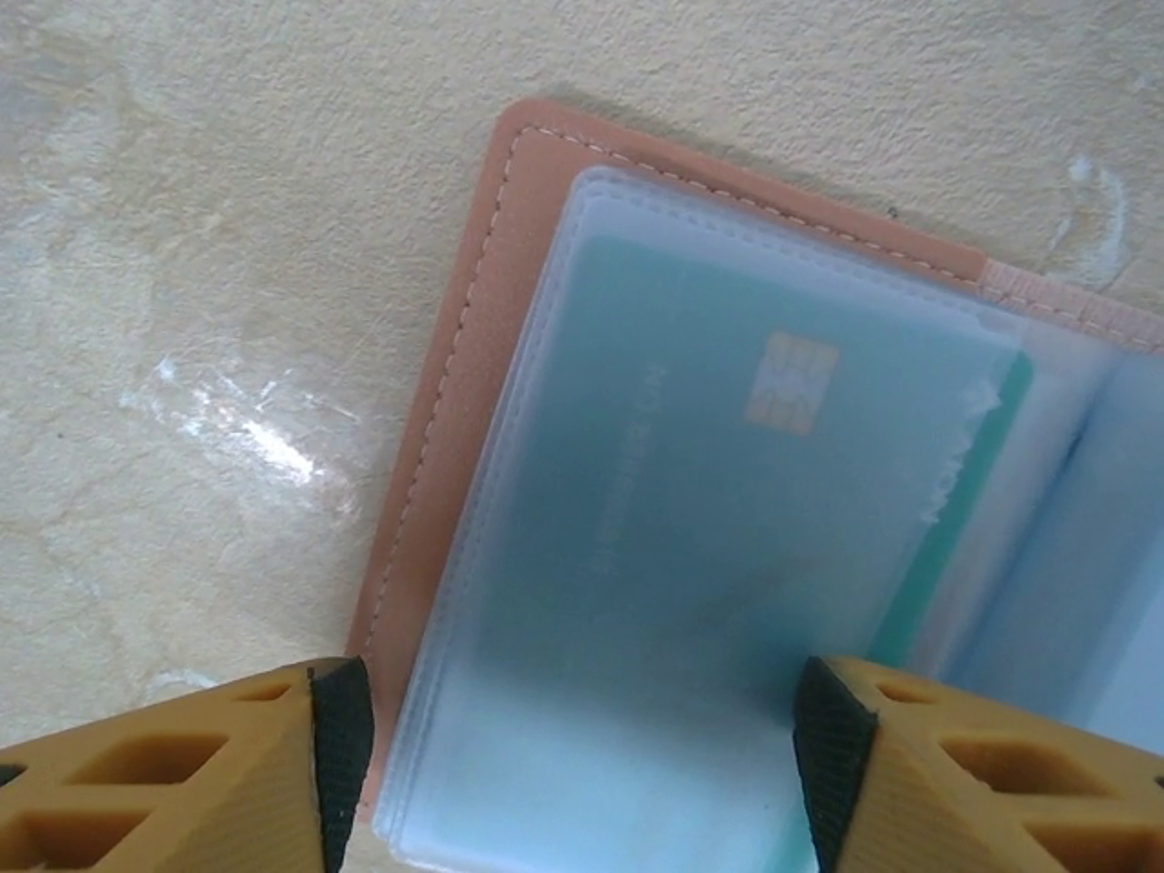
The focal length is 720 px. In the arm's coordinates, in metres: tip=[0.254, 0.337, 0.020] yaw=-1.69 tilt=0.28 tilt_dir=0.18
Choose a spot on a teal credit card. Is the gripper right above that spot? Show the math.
Teal credit card: at (737, 462)
Spot straight below the gripper: (584, 681)
Gap right in the picture ≈ 0.018 m
Gap up in the picture ≈ 0.031 m
Picture right, in the arm's axes = (cos(yaw), sin(yaw)) = (cos(-1.69), sin(-1.69)) = (-0.119, -0.993)
Picture up, in the arm's axes = (-sin(yaw), cos(yaw)) = (0.993, -0.119)
Move = gap right × picture right + gap up × picture up = 0.018 × (-0.119, -0.993) + 0.031 × (0.993, -0.119) = (0.029, -0.022) m
Goal = tip + move = (0.254, 0.337) + (0.029, -0.022) = (0.283, 0.315) m
Length of the move = √(0.029² + (-0.022)²) = 0.036 m
Lined up (within 0.02 m)? 0.036 ≥ 0.02, so no
